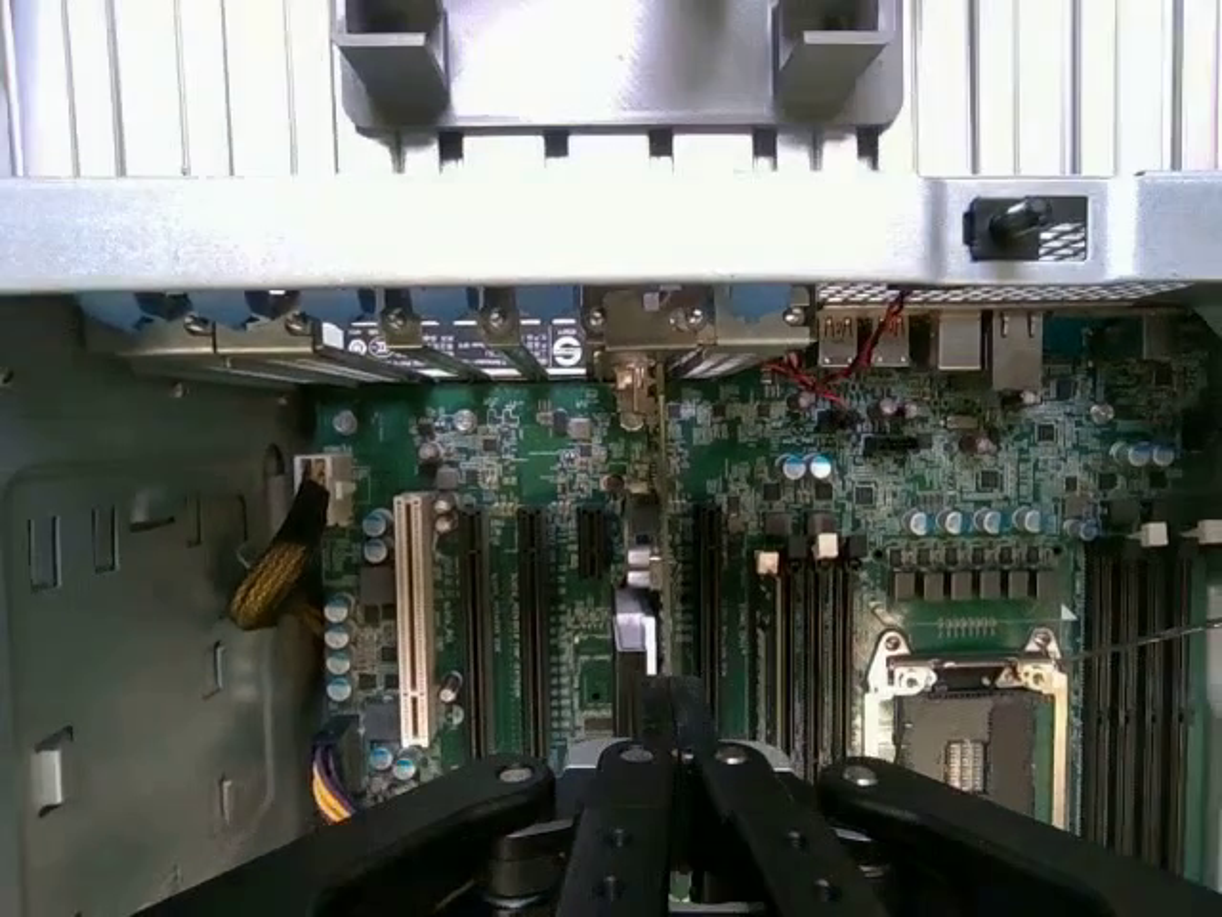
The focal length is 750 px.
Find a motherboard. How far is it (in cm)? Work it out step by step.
Location: (888, 562)
Edge pixels: (326, 580), (1198, 596)
Span in the image = √((1198 − 326)² + (596 − 580)²) = 872 px
Physical span ≈ 31.5 cm
Distance from the camera = focal length × physical span / span in the image = 750 × 31.5 / 872 = 27.1 cm
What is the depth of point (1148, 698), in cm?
27.3
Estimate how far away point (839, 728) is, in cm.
26.9
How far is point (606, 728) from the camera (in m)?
0.269
